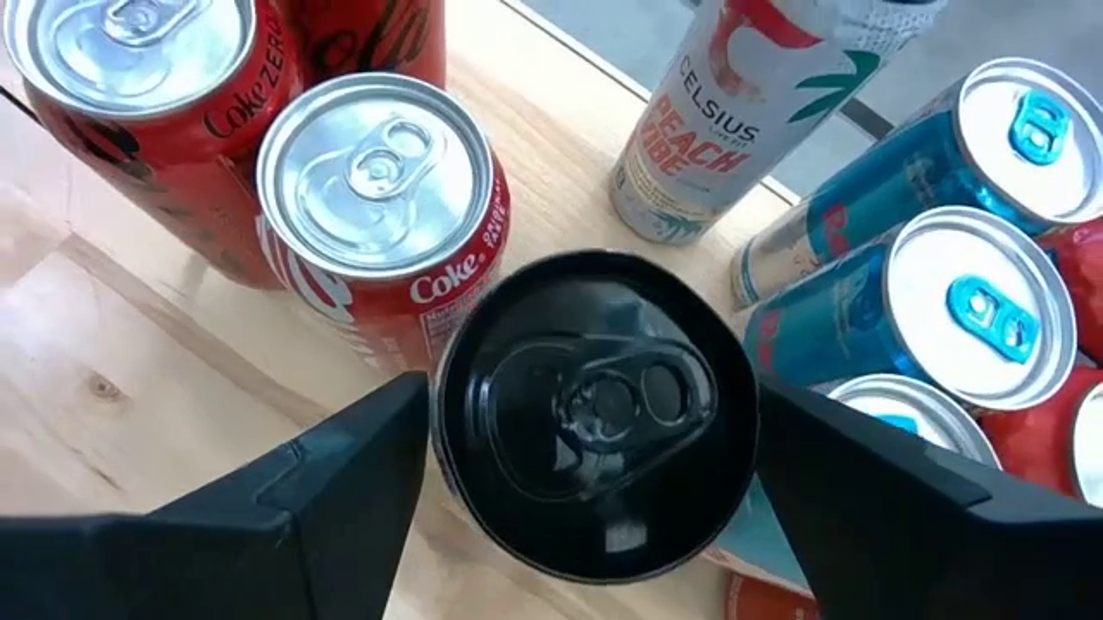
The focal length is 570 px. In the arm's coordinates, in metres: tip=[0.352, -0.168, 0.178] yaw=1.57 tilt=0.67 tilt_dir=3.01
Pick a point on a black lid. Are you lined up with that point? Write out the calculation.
Black lid: at (593, 410)
Spot straight below the gripper: (602, 404)
Error right in the image ≈ -0.005 m
Error up in the image ≈ -0.003 m
Image right, in the arm's axes = (cos(yaw), sin(yaw)) = (cos(1.57), sin(1.57)) = (0.001, 1.000)
Image up, in the arm's axes = (-sin(yaw), cos(yaw)) = (-1.000, 0.001)
Move = error right × image right + error up × image up = -0.005 × (0.001, 1.000) + (-0.003) × (-1.000, 0.001) = (0.003, -0.005) m
New position = tip + move = (0.352, -0.168) + (0.003, -0.005) = (0.355, -0.173) m
Distance to move = √(0.003² + (-0.005)²) = 0.006 m
Lined up (within 0.02 m)? 0.006 < 0.02, so yes
